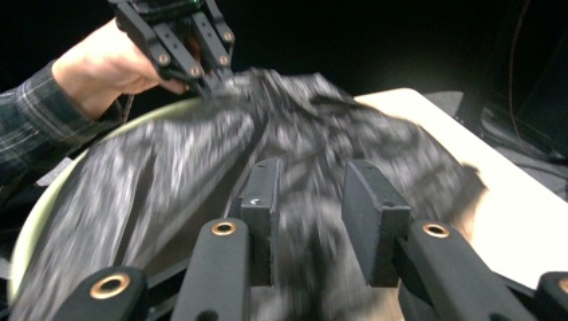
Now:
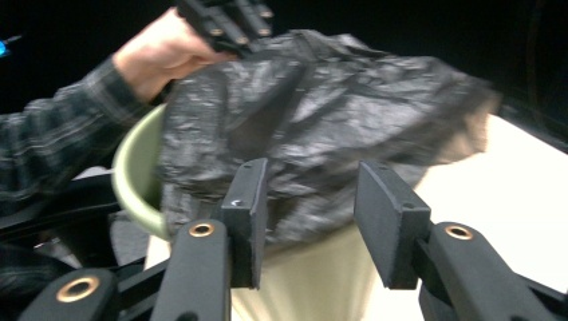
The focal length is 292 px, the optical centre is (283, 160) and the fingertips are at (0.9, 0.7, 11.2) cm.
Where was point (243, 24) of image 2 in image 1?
[198, 49]
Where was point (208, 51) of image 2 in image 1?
[157, 76]
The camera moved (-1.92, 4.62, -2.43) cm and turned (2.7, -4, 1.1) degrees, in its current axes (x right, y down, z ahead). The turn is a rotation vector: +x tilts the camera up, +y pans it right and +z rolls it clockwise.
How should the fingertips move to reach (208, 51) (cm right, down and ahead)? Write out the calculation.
In image 1: (157, 76)
Lens distortion: small
Corrected for the turn = (157, 76) rotated by (-2.7, 4, -1.1) degrees = (180, 95)
Disparity in y = 95 - 51 = 44 px
Pixels from centre = 95 - 160 = -65 px
Depth = (focal length × move down - pixels from centre × move ahead) / disparity = (292 × 4.62 - (-65) × (-2.43)) / 44 = (1349.04 - 157.95) / 44 = 1191.09 / 44 = 27.1 cm
Right of the camera = (x - centre x) × depth / focal length = (208 - 283) × 27.1 / 292 = -7.0 cm
Down from the camera = (y - centre y) × depth / focal length = (51 - 160) × 27.1 / 292 = -10.1 cm
From the fingertips = (right, down, depth) - fingertips = (-7.0, -10.1, 27.1) - (0.9, 0.7, 11.2) = (-7.9, -10.8, 15.9) cm
Would the fingertips close on that exact spot? no
